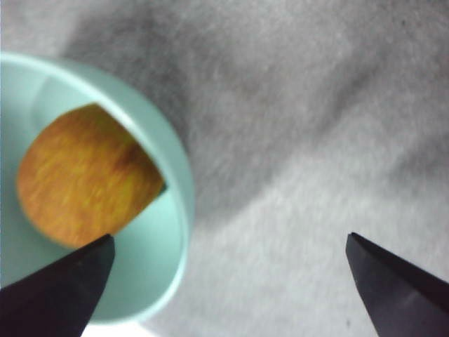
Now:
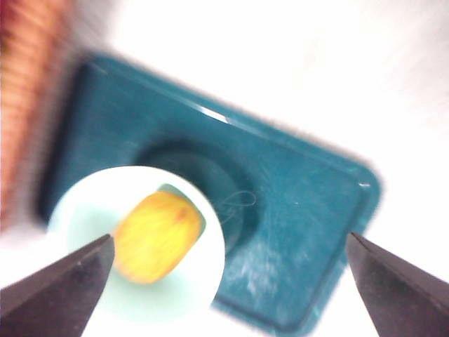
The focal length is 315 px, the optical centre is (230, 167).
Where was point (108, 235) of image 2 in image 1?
on the gripper
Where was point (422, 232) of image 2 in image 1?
out of view
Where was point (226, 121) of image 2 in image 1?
out of view
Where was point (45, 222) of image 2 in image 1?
out of view
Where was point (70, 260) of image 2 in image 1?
on the gripper
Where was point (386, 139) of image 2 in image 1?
out of view
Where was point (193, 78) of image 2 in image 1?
out of view
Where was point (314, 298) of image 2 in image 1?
out of view
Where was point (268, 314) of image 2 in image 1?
out of view
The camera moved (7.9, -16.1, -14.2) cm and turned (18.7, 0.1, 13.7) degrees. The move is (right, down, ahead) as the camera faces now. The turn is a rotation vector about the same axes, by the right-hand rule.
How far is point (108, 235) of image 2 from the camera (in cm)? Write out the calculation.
Same point in image 1: it moves with the camera, so can't triangulate
Depth by eye ≈ 12.1 cm
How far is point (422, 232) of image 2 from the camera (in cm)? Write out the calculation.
Same point in image 1: out of view, so can't triangulate
Depth by eye ≈ 24.7 cm
